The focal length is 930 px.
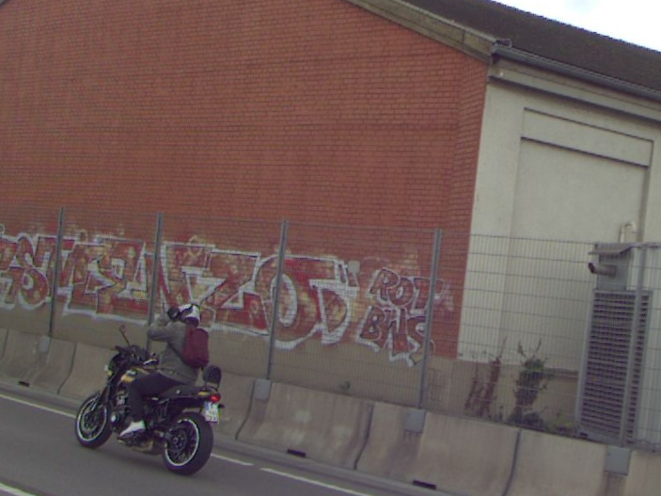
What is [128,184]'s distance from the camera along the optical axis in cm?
1801

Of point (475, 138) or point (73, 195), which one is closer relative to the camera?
point (475, 138)

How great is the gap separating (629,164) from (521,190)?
6.76 ft

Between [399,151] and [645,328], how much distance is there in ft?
15.6

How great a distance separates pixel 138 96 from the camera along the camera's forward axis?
18.1 meters

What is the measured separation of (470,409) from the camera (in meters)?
12.9

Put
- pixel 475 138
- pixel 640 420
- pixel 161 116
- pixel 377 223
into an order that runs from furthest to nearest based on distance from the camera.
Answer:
pixel 161 116 → pixel 377 223 → pixel 475 138 → pixel 640 420

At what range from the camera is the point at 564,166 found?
13745 millimetres

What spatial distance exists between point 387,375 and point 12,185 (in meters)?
10.2

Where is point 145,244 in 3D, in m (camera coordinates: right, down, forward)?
(-3.35, -0.04, 17.57)

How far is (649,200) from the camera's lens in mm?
14219

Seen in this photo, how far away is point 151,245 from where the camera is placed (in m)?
17.5

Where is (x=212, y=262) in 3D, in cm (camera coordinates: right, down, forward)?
(-202, 26, 1645)

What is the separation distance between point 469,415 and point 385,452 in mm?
2337

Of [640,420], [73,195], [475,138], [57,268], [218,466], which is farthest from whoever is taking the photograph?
[73,195]

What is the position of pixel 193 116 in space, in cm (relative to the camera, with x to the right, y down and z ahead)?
(-238, -222, 1711)

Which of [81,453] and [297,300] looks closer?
[81,453]

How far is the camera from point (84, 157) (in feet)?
62.0

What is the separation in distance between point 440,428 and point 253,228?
636 centimetres

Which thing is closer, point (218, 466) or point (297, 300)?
point (218, 466)

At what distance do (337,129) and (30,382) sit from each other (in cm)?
636

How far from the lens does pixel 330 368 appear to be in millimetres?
14578

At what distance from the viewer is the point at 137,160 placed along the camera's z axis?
17940 mm
